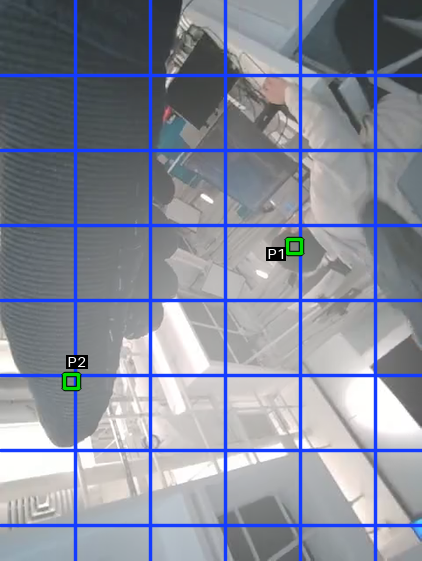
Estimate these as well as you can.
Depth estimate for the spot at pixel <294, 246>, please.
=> Roughly 1144 mm
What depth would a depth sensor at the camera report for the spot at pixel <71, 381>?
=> Roughly 78 mm
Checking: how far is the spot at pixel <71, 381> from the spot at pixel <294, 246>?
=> Roughly 1117 mm
